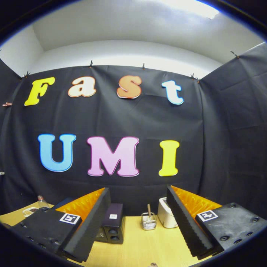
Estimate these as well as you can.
Q: Measure the straight-line distance from the white appliance located at (166, 213) to the spot at pixel (208, 124). Report lengths in meters.
A: 0.929 m
Q: How far off is the white appliance located at (166, 213) from whoever took this picture in meters?
A: 0.519 m
Q: Now determine: the spot at pixel (56, 155) or the spot at pixel (208, 124), which is farther from the camera?
A: The spot at pixel (208, 124)
Q: distance from camera to the spot at pixel (86, 149) in meters?
A: 0.812 m
Q: Say the depth of the spot at pixel (170, 120). Report lengths in meters.
A: 0.945 m
Q: Please tell me the depth of the spot at pixel (64, 126) as seen from the camera. Report lengths in meters.
A: 0.815 m
Q: How far off is the spot at pixel (64, 126) from the spot at pixel (56, 155) in meters?
A: 0.259 m
